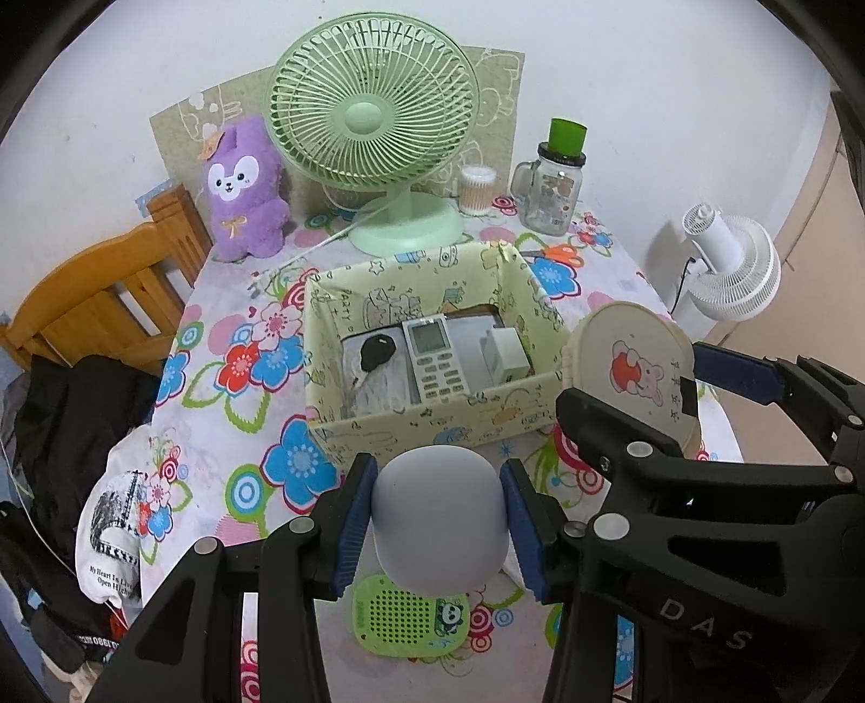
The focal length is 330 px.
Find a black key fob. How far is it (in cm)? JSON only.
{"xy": [376, 351], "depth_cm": 29.3}
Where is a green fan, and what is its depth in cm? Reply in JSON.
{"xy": [378, 141], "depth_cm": 25.6}
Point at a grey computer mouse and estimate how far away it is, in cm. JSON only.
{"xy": [440, 514], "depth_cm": 10.0}
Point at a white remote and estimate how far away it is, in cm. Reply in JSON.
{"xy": [435, 357], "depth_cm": 30.8}
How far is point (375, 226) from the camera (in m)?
0.438
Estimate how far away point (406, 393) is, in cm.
28.9
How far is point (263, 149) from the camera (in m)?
0.338
